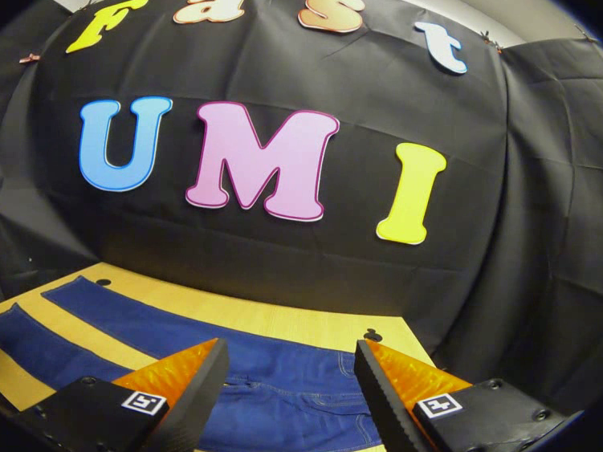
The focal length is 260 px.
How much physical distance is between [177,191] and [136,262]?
0.304m

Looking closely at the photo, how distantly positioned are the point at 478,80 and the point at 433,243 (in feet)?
2.209

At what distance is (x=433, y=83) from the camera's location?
582mm

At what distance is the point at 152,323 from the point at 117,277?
0.298m

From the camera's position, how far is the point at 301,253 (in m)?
0.669

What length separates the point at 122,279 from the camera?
2.093ft

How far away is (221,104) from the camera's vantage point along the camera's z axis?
0.549 metres

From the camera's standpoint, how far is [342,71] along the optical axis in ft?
1.835

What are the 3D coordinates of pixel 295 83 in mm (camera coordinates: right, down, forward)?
(-10, -408, 557)

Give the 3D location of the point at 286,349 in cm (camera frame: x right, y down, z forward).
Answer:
(-3.2, 31.4, 51.3)

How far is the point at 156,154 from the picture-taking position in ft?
1.885

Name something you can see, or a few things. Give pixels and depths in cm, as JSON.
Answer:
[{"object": "waist", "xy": [289, 407], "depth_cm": 32.9}]

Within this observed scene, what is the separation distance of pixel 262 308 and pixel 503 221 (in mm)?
855

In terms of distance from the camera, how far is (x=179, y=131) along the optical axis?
0.566 m

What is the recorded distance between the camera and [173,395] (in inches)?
2.72
